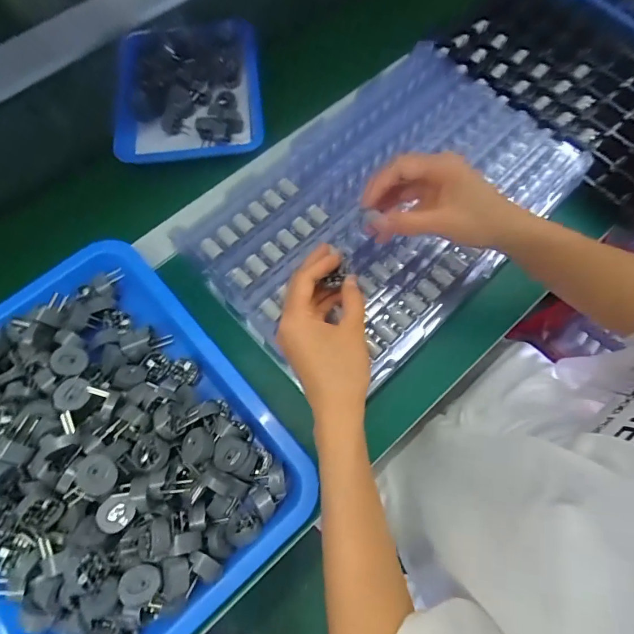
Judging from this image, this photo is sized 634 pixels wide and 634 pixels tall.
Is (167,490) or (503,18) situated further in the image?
(503,18)

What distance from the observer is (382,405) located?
40.6 cm

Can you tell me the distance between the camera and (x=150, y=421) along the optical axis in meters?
0.34

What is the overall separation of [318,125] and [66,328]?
0.32 metres

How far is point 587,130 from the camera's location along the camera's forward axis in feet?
1.53

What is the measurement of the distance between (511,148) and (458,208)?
0.18 m

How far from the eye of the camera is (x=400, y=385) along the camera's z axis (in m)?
0.41

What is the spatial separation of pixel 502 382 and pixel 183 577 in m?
0.40

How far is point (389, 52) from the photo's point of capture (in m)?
0.81

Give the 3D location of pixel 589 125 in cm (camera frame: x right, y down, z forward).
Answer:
(31.1, -21.8, 47.1)

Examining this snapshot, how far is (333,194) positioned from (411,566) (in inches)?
14.80

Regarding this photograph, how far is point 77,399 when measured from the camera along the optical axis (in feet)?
1.13

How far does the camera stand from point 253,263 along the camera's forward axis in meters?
0.39

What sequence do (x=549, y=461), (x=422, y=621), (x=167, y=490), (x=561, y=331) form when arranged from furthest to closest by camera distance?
1. (x=561, y=331)
2. (x=167, y=490)
3. (x=422, y=621)
4. (x=549, y=461)

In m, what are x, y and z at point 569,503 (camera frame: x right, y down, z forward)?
(0.124, 0.092, 0.202)

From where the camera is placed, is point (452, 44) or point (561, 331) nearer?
point (452, 44)

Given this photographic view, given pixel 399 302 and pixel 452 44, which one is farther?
pixel 452 44

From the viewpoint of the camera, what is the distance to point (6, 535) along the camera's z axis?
1.037 feet

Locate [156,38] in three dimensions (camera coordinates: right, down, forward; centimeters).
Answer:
(-20.9, -36.1, 53.5)

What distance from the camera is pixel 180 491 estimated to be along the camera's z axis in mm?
340

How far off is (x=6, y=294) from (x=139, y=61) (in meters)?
0.76

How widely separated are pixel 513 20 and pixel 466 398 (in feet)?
1.58

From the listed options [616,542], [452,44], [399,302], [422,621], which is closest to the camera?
[616,542]
